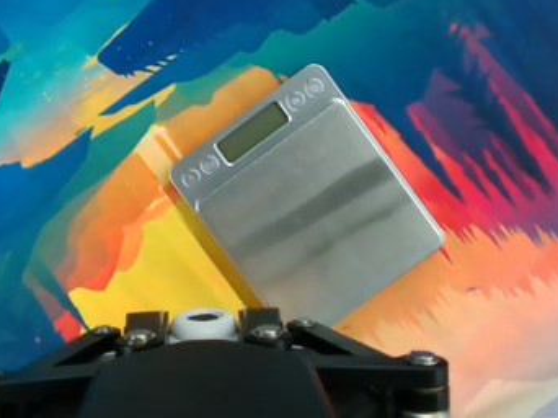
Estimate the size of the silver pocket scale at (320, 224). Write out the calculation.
True size ~ 12.8 cm
Edges: (241, 116), (373, 296)
Apparent size = sqrt((373 - 241)**2 + (296 - 116)**2) = 223 px
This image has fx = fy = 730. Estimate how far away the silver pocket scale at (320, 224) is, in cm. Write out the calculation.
Distance from the camera = focal length * true size / apparent size = 730 * 12.8 / 223 = 41.9 cm
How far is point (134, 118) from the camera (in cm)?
42.5
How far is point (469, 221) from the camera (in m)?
0.437
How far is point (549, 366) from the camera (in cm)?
44.6
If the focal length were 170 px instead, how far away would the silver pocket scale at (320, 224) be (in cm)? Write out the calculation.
Distance from the camera = focal length * true size / apparent size = 170 * 12.8 / 223 = 9.8 cm
